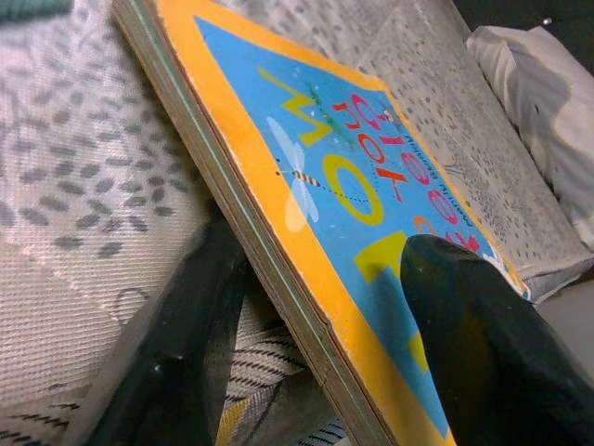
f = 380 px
1. What is the Euclidean distance between the book at [342, 194] and the spot at pixel [165, 64] (cm)?
Around 6.6 cm.
2. Could you estimate how far the spot at pixel [165, 64] is from the camera (cm)?
Around 10.2 cm.
3. How far is the spot at pixel [461, 295] from where the picture was taken (cm)?
Around 7.2 cm.
4. The spot at pixel [217, 386] and the book at [342, 194]: which of them is farther from the lens?
The book at [342, 194].
5. depth of the spot at pixel [323, 323]
[cm]
Around 8.6 cm.
6. how far away is the spot at pixel [43, 321] from the spot at pixel [323, 323]
[cm]
Around 5.7 cm.
7. does the spot at pixel [43, 321] sit closer to the lens than the spot at pixel [230, 398] does
Yes.
